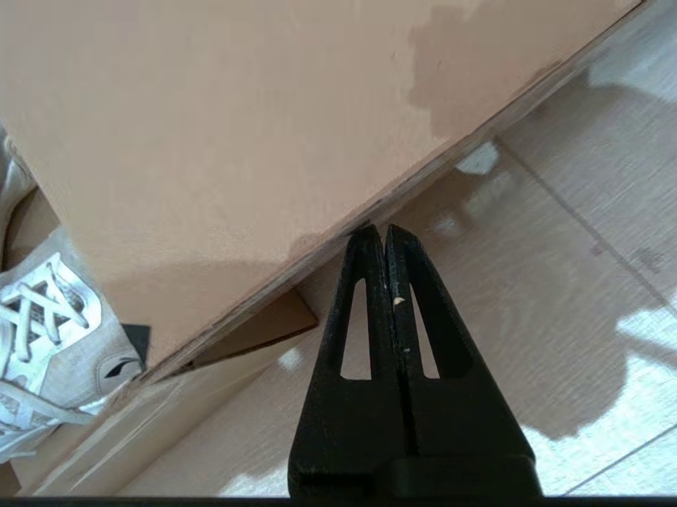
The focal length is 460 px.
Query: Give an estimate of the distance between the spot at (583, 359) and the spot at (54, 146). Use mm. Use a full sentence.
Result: Measured in 3D, the distance from the spot at (583, 359) to the spot at (54, 146) is 214 mm.
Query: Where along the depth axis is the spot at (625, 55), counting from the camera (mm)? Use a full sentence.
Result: The depth of the spot at (625, 55) is 181 mm.
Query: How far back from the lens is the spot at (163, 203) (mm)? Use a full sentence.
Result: The scene depth at the spot at (163, 203) is 127 mm.
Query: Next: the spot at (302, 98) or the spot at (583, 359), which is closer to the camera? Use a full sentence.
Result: Depth-wise, of the spot at (302, 98) and the spot at (583, 359), the nearer is the spot at (302, 98).
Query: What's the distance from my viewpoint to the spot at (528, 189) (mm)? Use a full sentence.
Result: Looking through the camera, the spot at (528, 189) is about 200 mm away.
